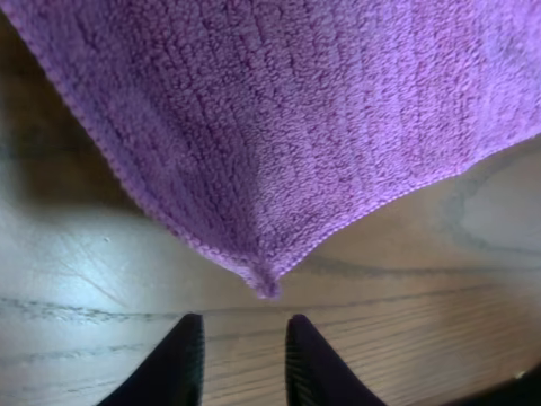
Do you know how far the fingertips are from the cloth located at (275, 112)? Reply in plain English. The gap between the jaw tips and the cloth located at (275, 112) is about 64 mm.
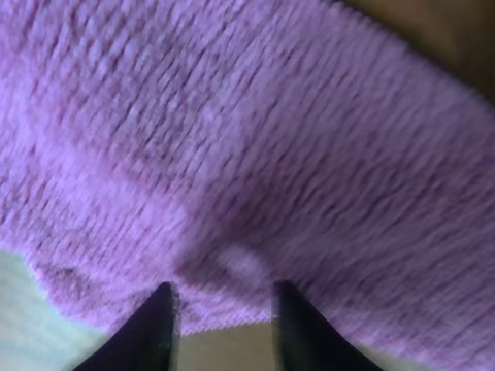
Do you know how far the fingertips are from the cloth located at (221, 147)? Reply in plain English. The gap between the jaw tips and the cloth located at (221, 147) is about 45 mm.
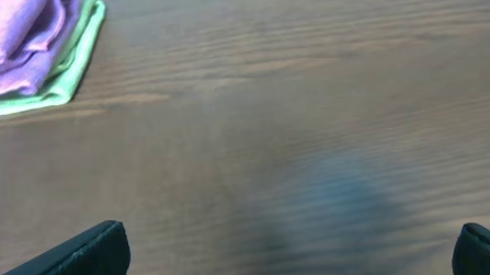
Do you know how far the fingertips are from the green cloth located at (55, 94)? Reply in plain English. The gap between the jaw tips and the green cloth located at (55, 94) is about 319 mm.
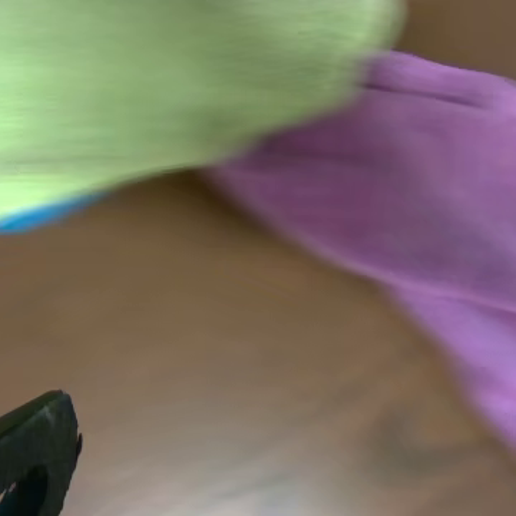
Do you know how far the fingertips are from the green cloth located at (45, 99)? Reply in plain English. The gap between the jaw tips and the green cloth located at (45, 99) is about 194 mm.
